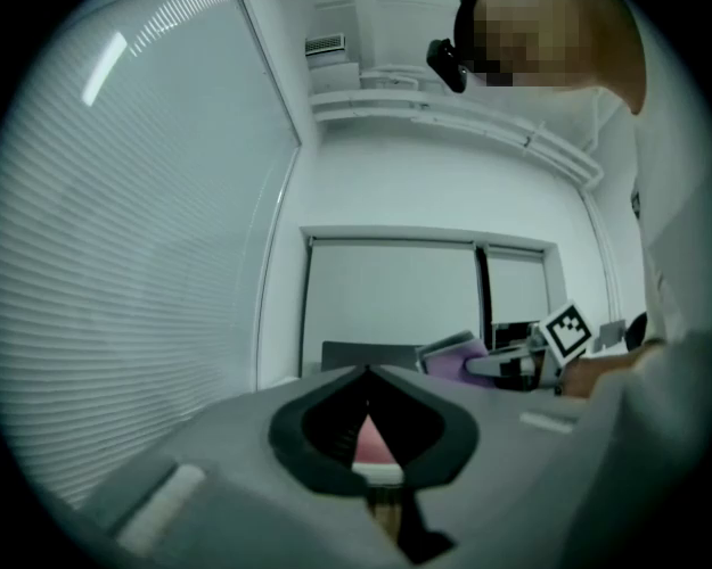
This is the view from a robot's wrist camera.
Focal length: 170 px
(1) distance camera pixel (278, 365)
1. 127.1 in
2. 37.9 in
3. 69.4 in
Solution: 2. 37.9 in
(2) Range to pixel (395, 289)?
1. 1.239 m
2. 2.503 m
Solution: 1. 1.239 m
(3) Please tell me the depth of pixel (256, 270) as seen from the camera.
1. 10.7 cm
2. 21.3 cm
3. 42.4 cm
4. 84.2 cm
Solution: 4. 84.2 cm
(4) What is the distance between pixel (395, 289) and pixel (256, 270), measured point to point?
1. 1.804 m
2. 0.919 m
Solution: 2. 0.919 m
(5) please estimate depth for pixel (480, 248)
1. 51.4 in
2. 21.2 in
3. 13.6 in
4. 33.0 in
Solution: 1. 51.4 in
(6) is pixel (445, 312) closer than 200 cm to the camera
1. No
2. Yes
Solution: 2. Yes
